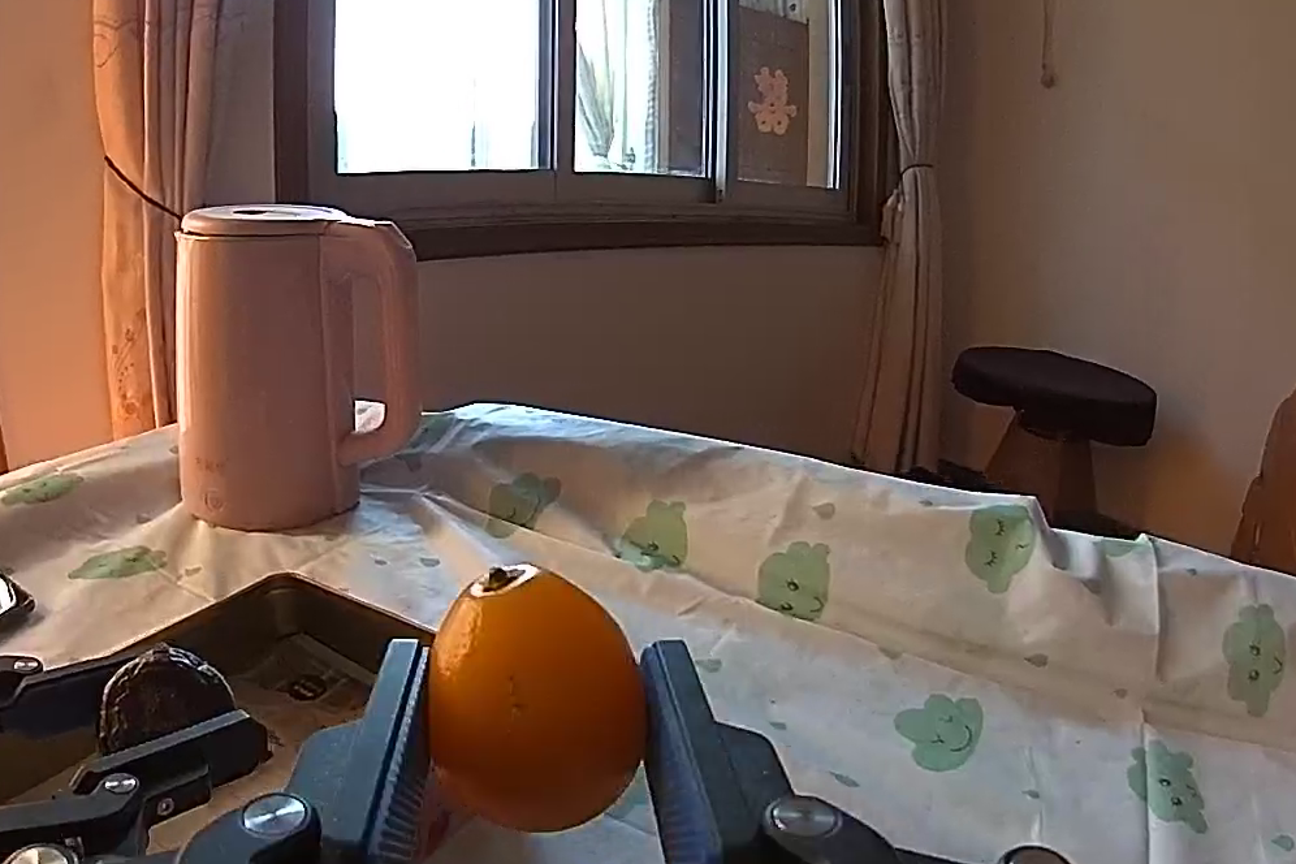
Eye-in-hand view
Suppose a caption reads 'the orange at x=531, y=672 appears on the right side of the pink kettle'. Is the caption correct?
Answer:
yes
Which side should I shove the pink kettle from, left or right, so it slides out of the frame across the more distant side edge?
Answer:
left
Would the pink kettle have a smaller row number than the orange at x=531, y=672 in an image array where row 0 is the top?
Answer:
yes
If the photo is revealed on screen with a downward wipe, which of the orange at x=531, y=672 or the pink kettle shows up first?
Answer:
the pink kettle
